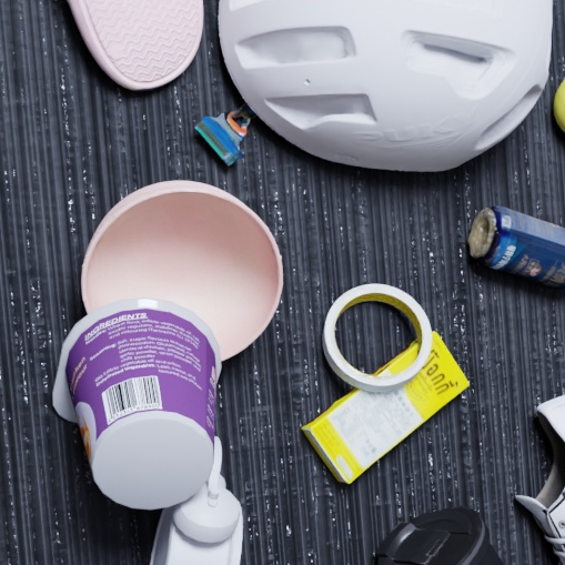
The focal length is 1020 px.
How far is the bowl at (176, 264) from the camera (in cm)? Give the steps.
Endpoints: (93, 232), (280, 299)
Physical size: about 15.3 cm
Size in the image = sqrt((280 - 93)^2 + (299 - 232)^2) = 199 px
Depth = focal length * physical size / size in the image = 1020 * 15.3 / 199 = 78.4 cm
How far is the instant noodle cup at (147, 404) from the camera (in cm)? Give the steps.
Endpoints: (141, 298), (143, 510)
Physical size: about 15.4 cm
Size in the image = sqrt((143 - 141)^2 + (510 - 298)^2) = 212 px
Depth = focal length * physical size / size in the image = 1020 * 15.4 / 212 = 74.1 cm
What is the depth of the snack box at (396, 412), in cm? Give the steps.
Endpoints: (321, 460), (454, 357)
Physical size: about 14.8 cm
Size in the image = sqrt((454 - 321)^2 + (460 - 357)^2) = 168 px
Depth = focal length * physical size / size in the image = 1020 * 14.8 / 168 = 89.9 cm
